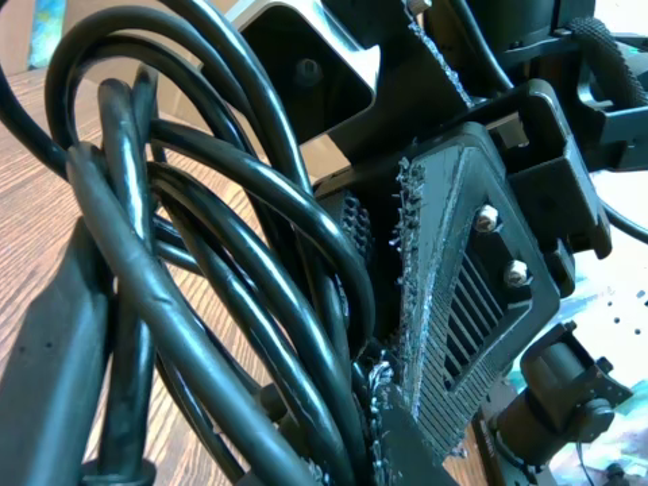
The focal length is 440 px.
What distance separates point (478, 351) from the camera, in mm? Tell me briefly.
Approximately 111 millimetres.
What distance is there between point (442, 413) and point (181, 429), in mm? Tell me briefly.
Around 317 millimetres.
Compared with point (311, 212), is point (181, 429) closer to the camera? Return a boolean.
False
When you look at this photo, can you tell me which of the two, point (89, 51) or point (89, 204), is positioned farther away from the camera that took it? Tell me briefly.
Point (89, 51) is the more distant one.
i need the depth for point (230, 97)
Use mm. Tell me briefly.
96 millimetres.
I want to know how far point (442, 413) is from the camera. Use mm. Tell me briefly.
The depth is 99 millimetres.
